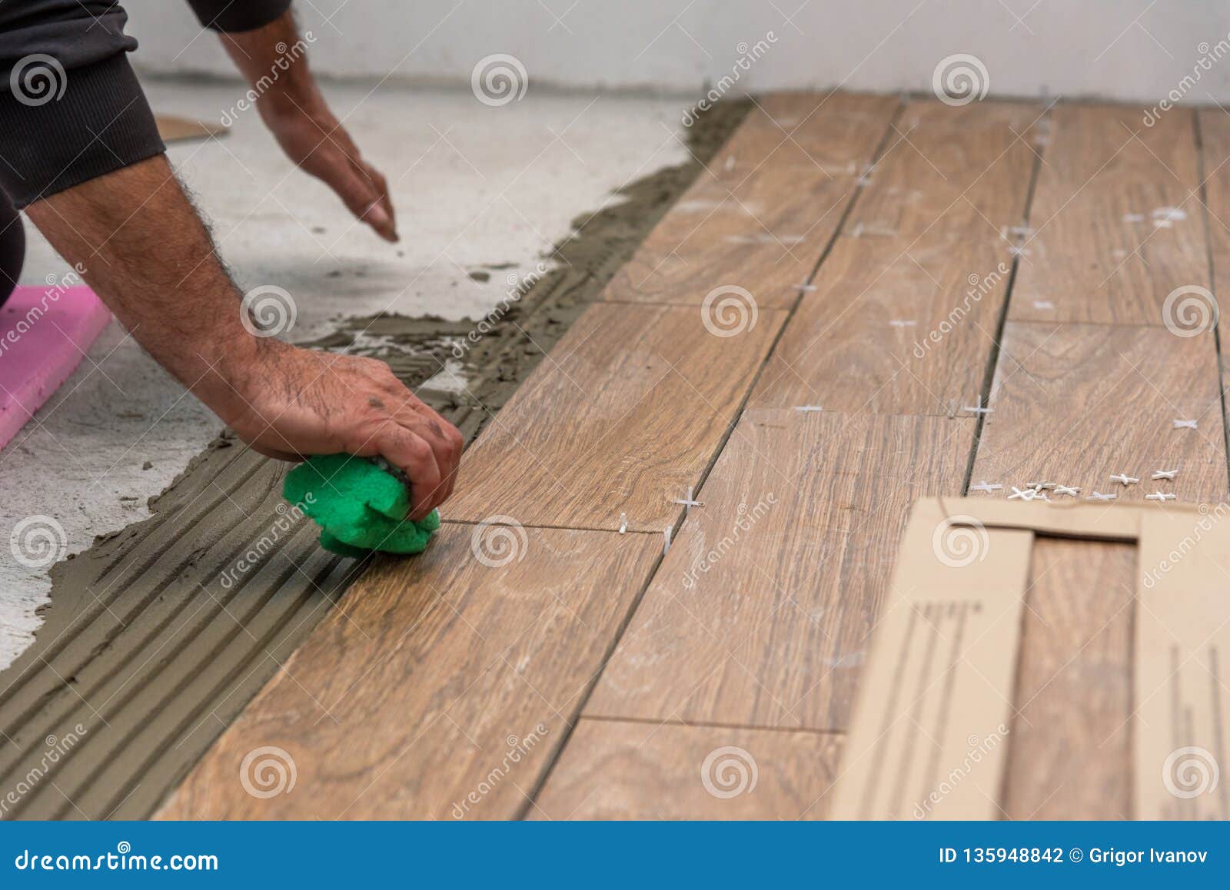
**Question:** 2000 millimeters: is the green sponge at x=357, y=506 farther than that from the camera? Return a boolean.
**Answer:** False

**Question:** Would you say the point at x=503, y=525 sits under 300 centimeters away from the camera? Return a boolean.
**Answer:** True

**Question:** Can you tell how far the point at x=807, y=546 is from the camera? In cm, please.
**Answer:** About 119.4 centimeters

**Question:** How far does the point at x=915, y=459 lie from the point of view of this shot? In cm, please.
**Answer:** About 129.1 centimeters

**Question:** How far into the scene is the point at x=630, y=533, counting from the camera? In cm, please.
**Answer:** About 121.9 centimeters

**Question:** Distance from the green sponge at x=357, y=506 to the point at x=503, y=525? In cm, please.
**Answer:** About 11.2 centimeters

